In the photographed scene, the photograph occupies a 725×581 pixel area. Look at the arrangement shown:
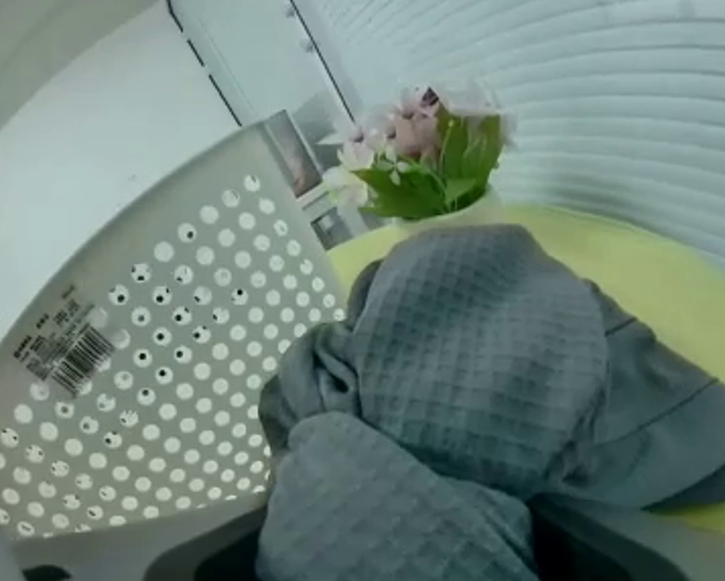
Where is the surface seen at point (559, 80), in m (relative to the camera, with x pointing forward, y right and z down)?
(0.274, 0.208, -0.246)

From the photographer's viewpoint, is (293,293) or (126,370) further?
(293,293)

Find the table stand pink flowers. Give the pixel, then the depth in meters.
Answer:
(423, 153), 0.286 meters

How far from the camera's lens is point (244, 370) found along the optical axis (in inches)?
7.75

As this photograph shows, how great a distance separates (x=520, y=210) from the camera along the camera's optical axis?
15.30 inches

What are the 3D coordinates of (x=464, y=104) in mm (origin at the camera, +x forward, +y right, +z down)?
(245, 83, -166)

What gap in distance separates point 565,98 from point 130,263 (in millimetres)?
424

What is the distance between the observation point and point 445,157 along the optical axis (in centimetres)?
27.4

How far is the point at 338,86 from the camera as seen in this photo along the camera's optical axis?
2.246ft

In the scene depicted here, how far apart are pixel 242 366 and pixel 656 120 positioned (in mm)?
417

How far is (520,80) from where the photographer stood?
12.57 inches

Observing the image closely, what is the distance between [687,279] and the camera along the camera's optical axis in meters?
0.186

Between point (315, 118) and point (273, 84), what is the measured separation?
30.2cm

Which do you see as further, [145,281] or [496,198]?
[496,198]

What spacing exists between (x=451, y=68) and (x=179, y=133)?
8.229 ft

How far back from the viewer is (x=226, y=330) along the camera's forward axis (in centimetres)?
18.7

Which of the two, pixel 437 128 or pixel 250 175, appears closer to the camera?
pixel 250 175

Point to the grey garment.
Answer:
(470, 364)

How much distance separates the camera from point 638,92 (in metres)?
0.202
